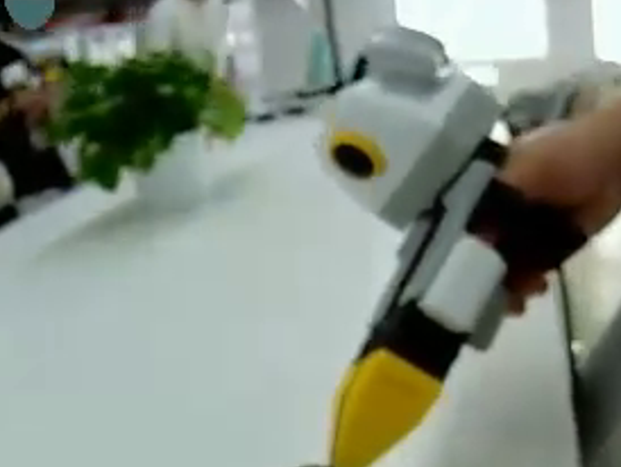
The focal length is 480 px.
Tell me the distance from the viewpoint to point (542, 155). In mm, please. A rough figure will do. 211 mm
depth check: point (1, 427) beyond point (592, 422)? Yep
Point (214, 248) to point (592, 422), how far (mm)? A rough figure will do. 484 mm
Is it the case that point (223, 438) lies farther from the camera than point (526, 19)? Nope
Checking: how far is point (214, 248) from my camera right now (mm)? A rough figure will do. 615 mm
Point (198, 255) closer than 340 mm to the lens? Nope
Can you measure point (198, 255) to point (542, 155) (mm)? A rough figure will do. 472 mm
